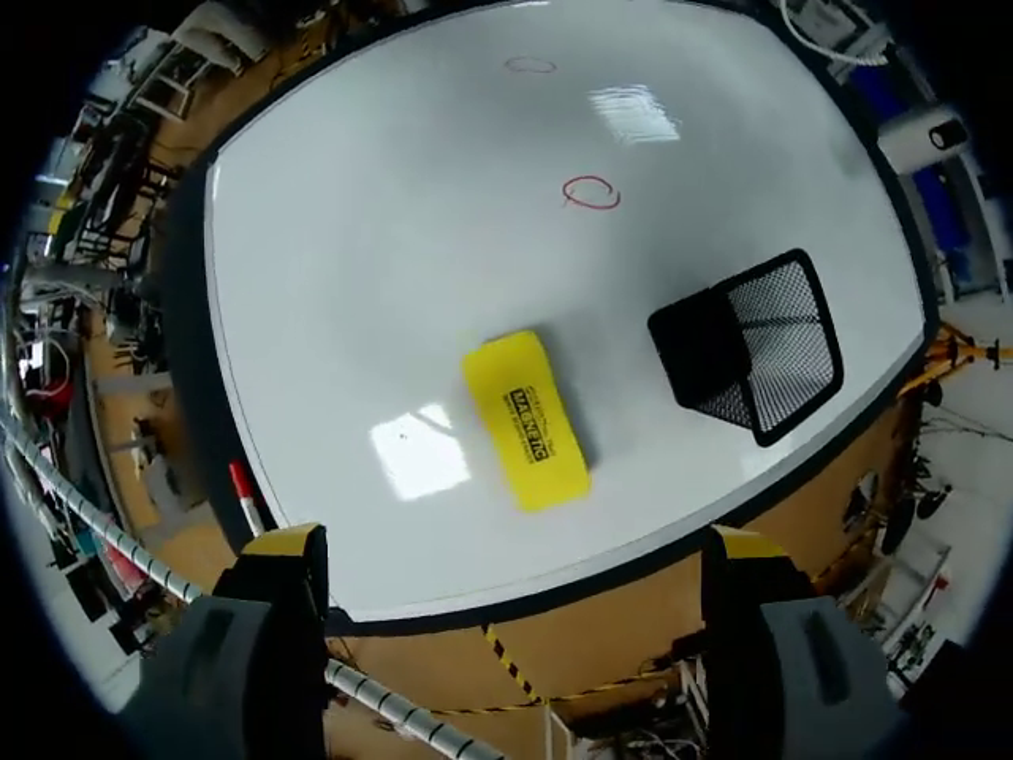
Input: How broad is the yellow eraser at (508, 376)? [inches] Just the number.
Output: 1.8
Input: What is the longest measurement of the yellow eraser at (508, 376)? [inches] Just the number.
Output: 4.2
